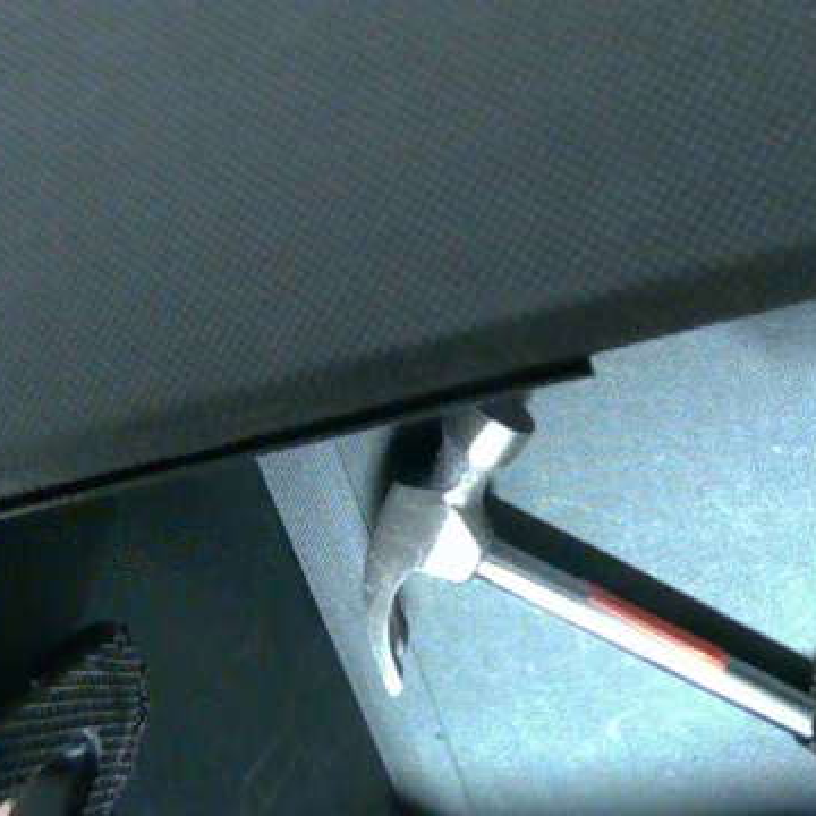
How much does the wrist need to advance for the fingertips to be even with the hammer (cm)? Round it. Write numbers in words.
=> five centimetres
